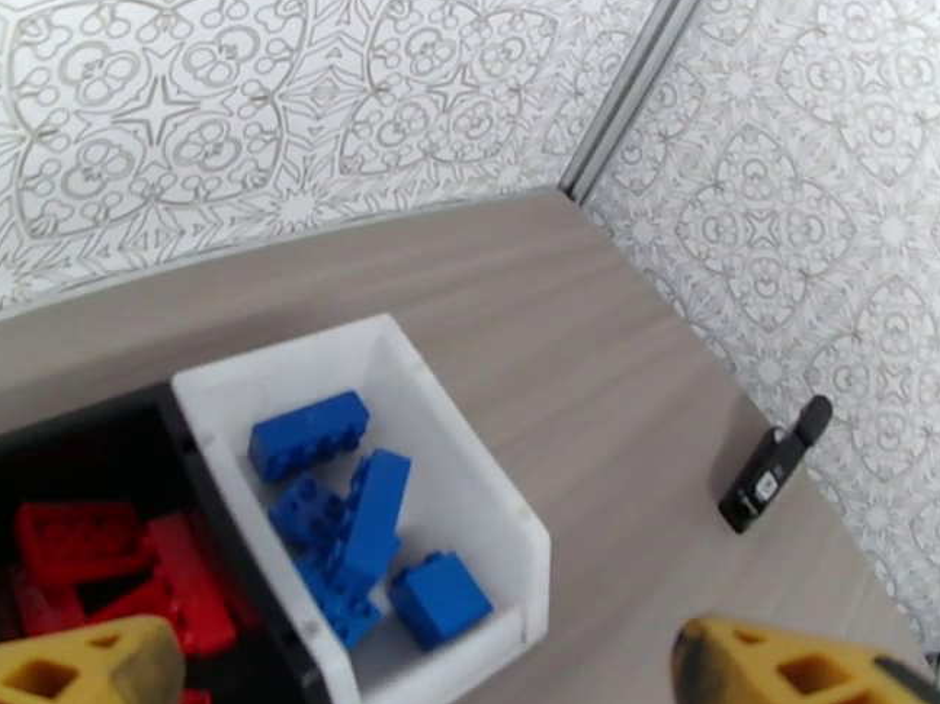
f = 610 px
Suppose the blue brick located at x=286, y=443 gets flicked horizontally so it leaves the picture as soon as possible. Does it go right or left?
left

If the next step is grabbing the blue brick located at x=286, y=443, which way, left or right in the camera image, should the gripper head?
left

